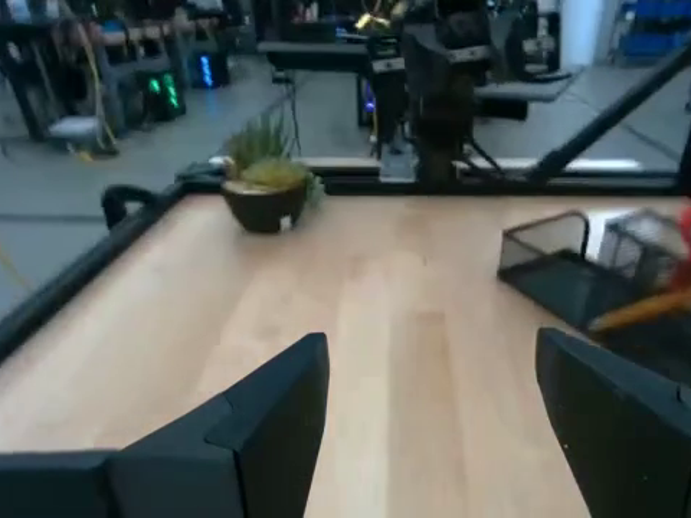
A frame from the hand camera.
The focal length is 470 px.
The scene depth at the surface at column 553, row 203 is 24 inches.
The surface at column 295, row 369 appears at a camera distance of 3 inches.
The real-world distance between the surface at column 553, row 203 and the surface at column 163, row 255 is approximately 20 inches.
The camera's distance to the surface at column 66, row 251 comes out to 94 inches.
